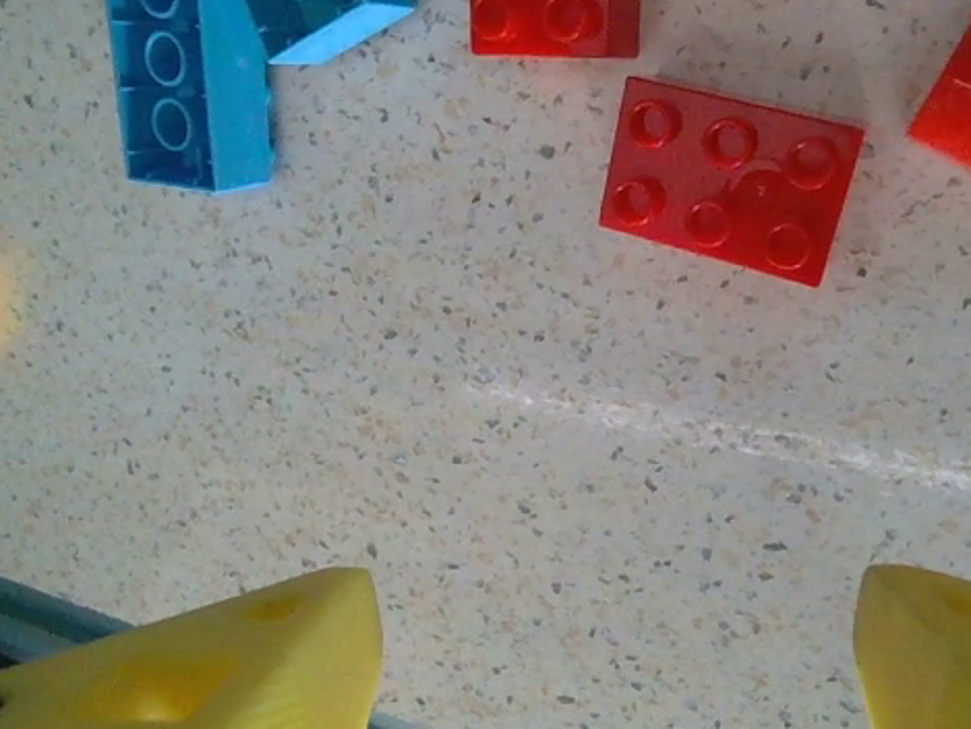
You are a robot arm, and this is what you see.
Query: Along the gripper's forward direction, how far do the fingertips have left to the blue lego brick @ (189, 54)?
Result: The blue lego brick @ (189, 54): 13 centimetres.
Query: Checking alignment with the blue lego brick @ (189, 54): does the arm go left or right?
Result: Left for the blue lego brick @ (189, 54).
